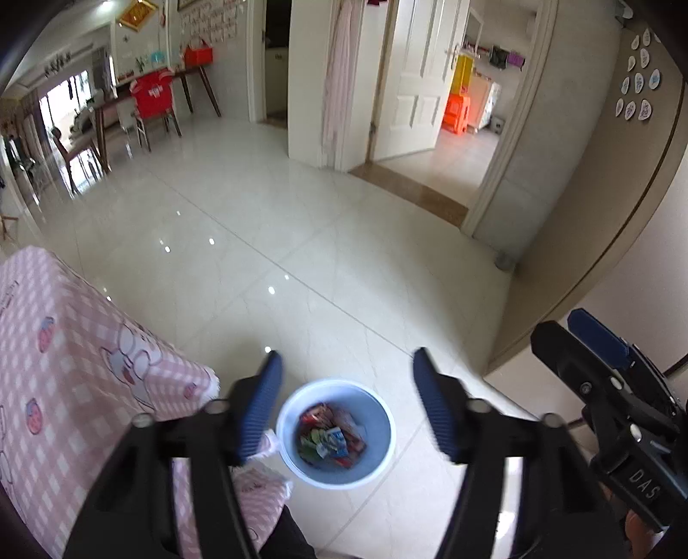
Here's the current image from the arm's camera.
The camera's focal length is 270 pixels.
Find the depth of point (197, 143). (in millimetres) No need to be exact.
1833 mm
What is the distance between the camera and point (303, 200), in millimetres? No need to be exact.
1337 mm
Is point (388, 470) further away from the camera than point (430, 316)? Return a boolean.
False
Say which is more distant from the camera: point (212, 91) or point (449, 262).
Point (212, 91)
